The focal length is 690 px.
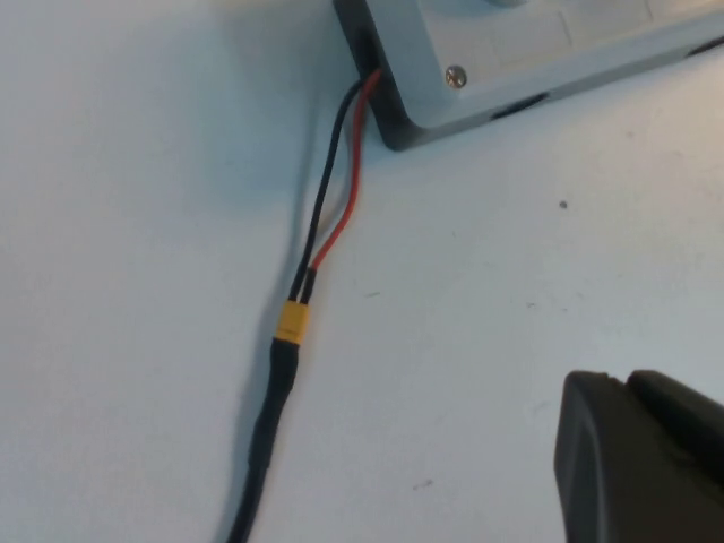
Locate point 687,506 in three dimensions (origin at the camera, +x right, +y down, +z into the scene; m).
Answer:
(0.035, 0.025, 0.076)

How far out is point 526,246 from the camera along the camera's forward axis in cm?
31.1

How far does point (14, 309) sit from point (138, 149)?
79 millimetres

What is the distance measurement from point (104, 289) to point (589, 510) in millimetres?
222

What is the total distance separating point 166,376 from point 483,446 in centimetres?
13.4

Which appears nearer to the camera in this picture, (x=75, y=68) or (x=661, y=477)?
(x=661, y=477)

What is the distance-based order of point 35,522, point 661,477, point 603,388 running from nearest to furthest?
point 661,477
point 603,388
point 35,522

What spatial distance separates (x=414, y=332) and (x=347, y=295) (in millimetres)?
33

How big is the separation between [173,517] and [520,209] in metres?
0.196

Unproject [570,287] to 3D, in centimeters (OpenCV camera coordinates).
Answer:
(9.3, 0.4, 31.1)

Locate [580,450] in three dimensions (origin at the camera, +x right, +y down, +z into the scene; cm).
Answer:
(3.2, 2.6, 10.4)

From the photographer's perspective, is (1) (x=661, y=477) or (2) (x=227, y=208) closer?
(1) (x=661, y=477)

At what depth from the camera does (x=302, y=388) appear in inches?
11.25

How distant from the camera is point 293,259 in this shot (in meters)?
0.291

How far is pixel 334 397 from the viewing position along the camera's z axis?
28.6 cm

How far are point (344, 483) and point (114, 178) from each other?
0.508 feet

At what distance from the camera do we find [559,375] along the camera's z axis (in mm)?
304

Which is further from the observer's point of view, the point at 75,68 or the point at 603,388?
the point at 75,68

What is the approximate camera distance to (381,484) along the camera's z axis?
0.283m

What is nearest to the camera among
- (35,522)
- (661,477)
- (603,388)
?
(661,477)

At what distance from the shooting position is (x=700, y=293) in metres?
0.323

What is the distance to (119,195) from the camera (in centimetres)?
27.9

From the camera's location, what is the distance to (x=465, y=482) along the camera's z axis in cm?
29.0
